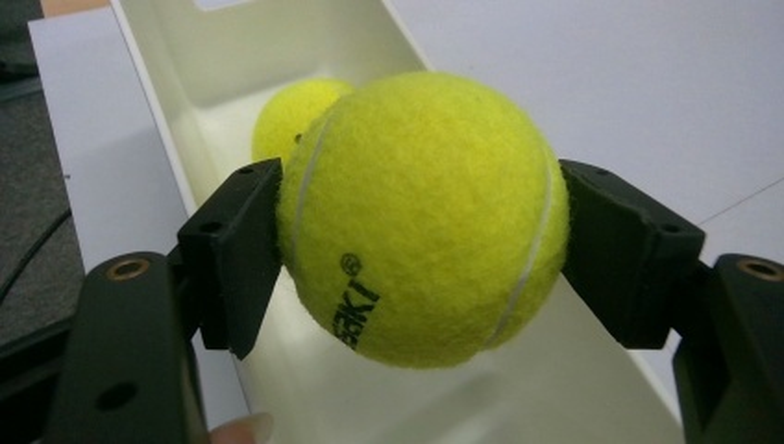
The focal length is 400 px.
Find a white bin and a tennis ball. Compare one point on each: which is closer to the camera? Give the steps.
White bin: pixel (502, 409), depth ≈ 18.5 cm
Tennis ball: pixel (422, 208), depth ≈ 6.1 cm
Comparison: 6.1 < 18.5
Closer: tennis ball
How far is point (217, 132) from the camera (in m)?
0.24
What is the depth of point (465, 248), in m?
0.06
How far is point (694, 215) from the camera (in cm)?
24.3
